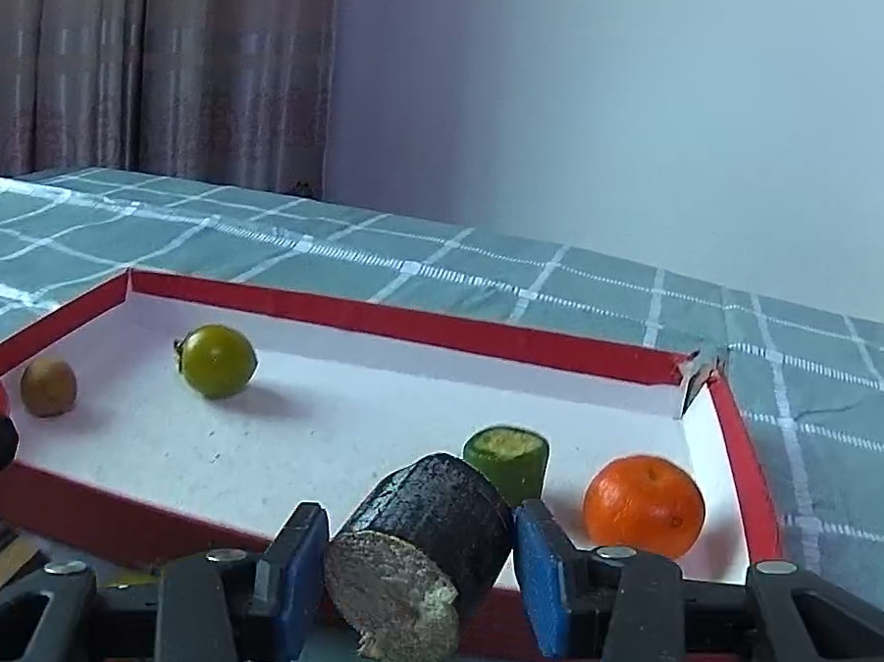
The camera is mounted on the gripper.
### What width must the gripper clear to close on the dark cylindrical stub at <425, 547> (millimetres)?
28 mm

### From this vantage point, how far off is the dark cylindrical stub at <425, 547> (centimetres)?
12.4 cm

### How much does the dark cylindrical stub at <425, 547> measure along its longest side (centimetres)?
4.2 cm

